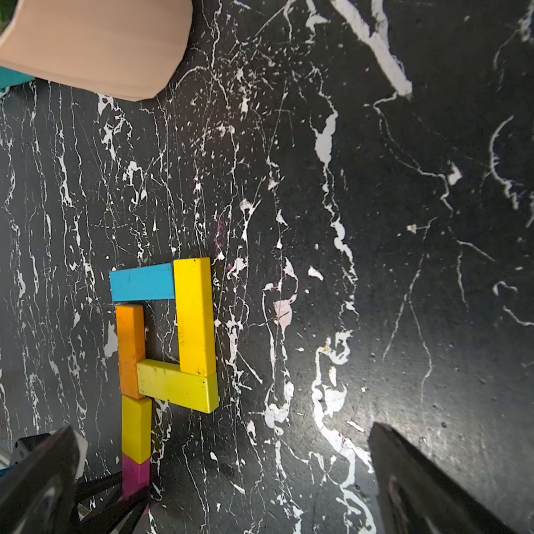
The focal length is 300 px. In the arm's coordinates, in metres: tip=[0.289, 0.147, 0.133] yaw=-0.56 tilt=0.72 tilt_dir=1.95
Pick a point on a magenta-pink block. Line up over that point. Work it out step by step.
Magenta-pink block: pixel (136, 473)
Spot straight below the gripper: (337, 344)
Offset right in the picture ≈ -0.191 m
Offset up in the picture ≈ -0.158 m
Picture right, in the arm's axes = (cos(yaw), sin(yaw)) = (cos(-0.56), sin(-0.56)) = (0.847, -0.531)
Picture up, in the arm's axes = (-sin(yaw), cos(yaw)) = (0.531, 0.847)
Move = offset right * picture right + offset up * picture up = -0.191 * (0.847, -0.531) + (-0.158) * (0.531, 0.847) = (-0.246, -0.032) m
Goal = tip + move = (0.289, 0.147) + (-0.246, -0.032) = (0.043, 0.115) m
Length of the move = sqrt((-0.246)^2 + (-0.032)^2) = 0.248 m
Already lined up (within 0.02 m)? 0.248 >= 0.02, so no
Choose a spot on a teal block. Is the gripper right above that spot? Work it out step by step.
Teal block: pixel (145, 282)
Spot straight below the gripper: (337, 344)
Offset right in the picture ≈ -0.168 m
Offset up in the picture ≈ 0.028 m
Picture right, in the arm's axes = (cos(yaw), sin(yaw)) = (cos(-0.56), sin(-0.56)) = (0.847, -0.531)
Picture up, in the arm's axes = (-sin(yaw), cos(yaw)) = (0.531, 0.847)
Move = offset right * picture right + offset up * picture up = -0.168 * (0.847, -0.531) + 0.028 * (0.531, 0.847) = (-0.127, 0.113) m
Goal = tip + move = (0.289, 0.147) + (-0.127, 0.113) = (0.162, 0.260) m
Length of the move = sqrt((-0.127)^2 + 0.113^2) = 0.170 m
Lined up (within 0.02 m)? 0.170 >= 0.02, so no
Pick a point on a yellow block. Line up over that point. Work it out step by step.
Yellow block: pixel (187, 390)
Spot straight below the gripper: (337, 344)
Offset right in the picture ≈ -0.120 m
Offset up in the picture ≈ -0.055 m
Picture right, in the arm's axes = (cos(yaw), sin(yaw)) = (cos(-0.56), sin(-0.56)) = (0.847, -0.531)
Picture up, in the arm's axes = (-sin(yaw), cos(yaw)) = (0.531, 0.847)
Move = offset right * picture right + offset up * picture up = -0.120 * (0.847, -0.531) + (-0.055) * (0.531, 0.847) = (-0.131, 0.017) m
Goal = tip + move = (0.289, 0.147) + (-0.131, 0.017) = (0.158, 0.164) m
Length of the move = sqrt((-0.131)^2 + 0.017^2) = 0.132 m
Already lined up (within 0.02 m)? 0.132 >= 0.02, so no
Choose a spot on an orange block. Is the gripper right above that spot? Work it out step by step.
Orange block: pixel (130, 312)
Spot straight below the gripper: (337, 344)
Offset right in the picture ≈ -0.194 m
Offset up in the picture ≈ -0.001 m
Picture right, in the arm's axes = (cos(yaw), sin(yaw)) = (cos(-0.56), sin(-0.56)) = (0.847, -0.531)
Picture up, in the arm's axes = (-sin(yaw), cos(yaw)) = (0.531, 0.847)
Move = offset right * picture right + offset up * picture up = -0.194 * (0.847, -0.531) + (-0.001) * (0.531, 0.847) = (-0.165, 0.102) m
Goal = tip + move = (0.289, 0.147) + (-0.165, 0.102) = (0.124, 0.249) m
Length of the move = sqrt((-0.165)^2 + 0.102^2) = 0.194 m
Lined up (within 0.02 m)? 0.194 >= 0.02, so no
